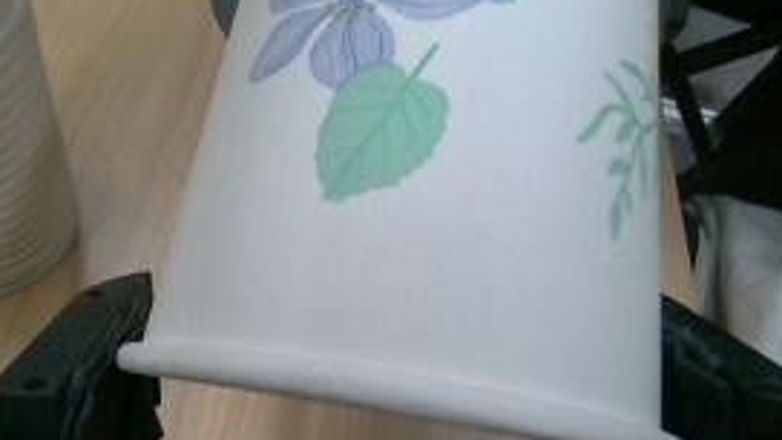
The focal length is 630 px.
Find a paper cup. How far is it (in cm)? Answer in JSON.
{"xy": [409, 274], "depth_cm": 6.4}
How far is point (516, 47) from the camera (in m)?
0.068
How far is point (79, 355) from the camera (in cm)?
7.8
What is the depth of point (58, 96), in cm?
27.0
